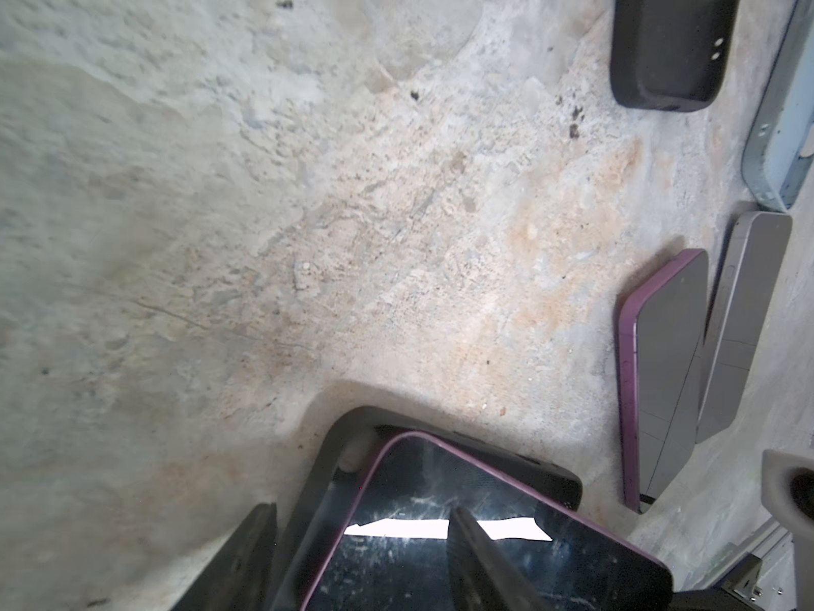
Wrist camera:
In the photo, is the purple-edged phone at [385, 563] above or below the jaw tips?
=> below
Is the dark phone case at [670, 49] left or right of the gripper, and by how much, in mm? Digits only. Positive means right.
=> 133
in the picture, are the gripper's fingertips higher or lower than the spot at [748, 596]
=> higher
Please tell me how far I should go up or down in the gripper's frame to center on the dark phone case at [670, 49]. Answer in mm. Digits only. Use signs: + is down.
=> -121
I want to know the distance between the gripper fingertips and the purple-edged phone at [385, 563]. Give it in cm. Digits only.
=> 2.1
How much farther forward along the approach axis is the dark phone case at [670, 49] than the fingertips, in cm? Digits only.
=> 11.6
